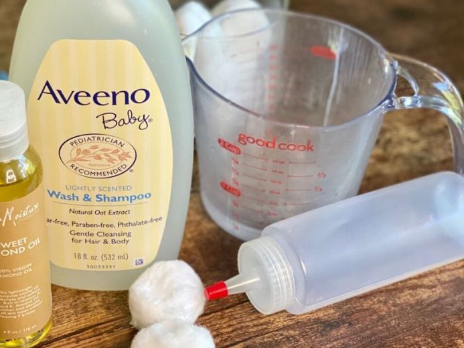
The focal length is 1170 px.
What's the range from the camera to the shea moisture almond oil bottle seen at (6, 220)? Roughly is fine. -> 0.56 m
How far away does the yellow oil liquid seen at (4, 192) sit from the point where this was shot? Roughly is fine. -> 0.56 m
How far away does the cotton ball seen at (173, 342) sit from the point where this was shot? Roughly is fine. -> 0.57 m
